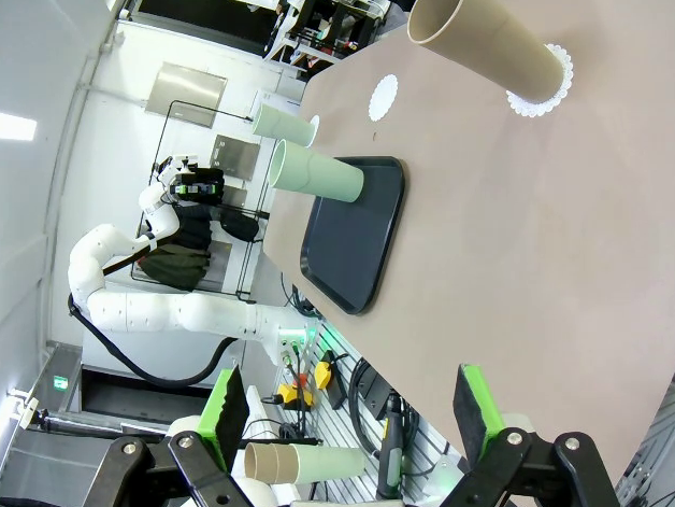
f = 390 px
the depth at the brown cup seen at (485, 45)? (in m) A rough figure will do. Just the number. 0.30
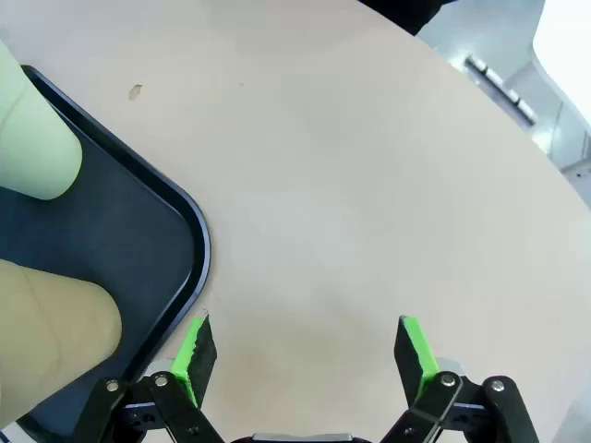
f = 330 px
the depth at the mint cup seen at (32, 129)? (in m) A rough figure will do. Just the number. 0.16
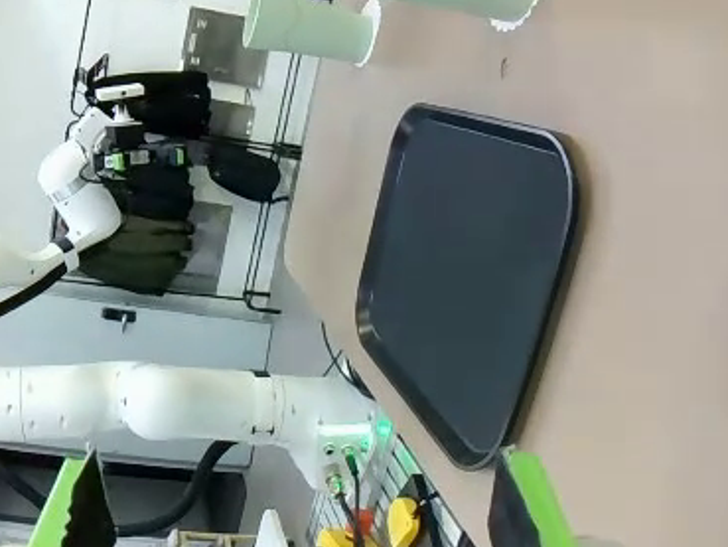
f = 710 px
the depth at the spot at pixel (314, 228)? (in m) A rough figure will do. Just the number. 1.06
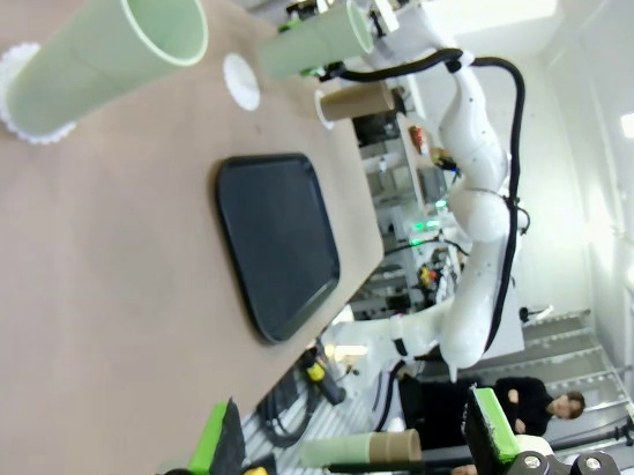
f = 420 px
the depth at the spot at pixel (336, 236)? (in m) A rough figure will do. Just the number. 0.88
